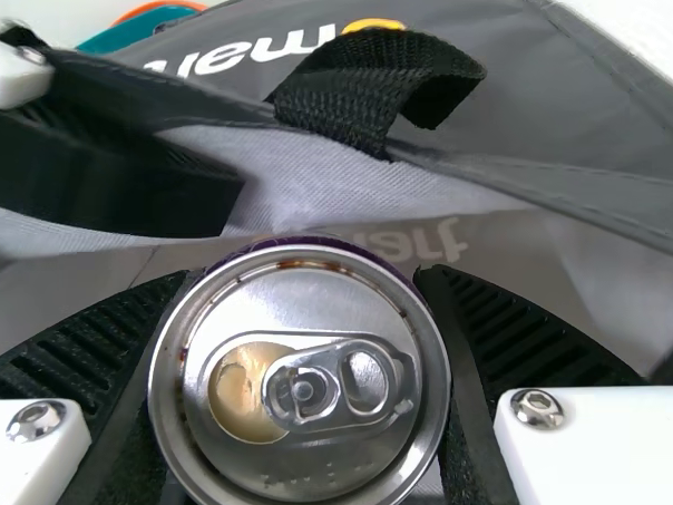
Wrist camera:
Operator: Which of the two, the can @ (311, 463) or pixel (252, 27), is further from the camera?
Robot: Pixel (252, 27).
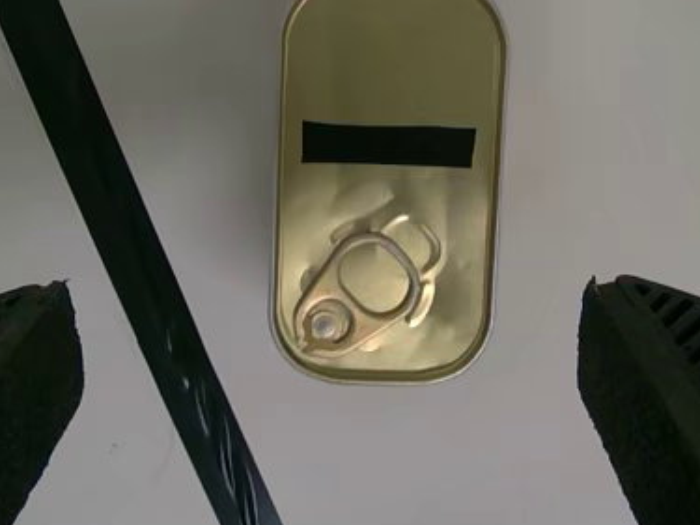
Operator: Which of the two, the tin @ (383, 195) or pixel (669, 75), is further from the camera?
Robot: Pixel (669, 75).
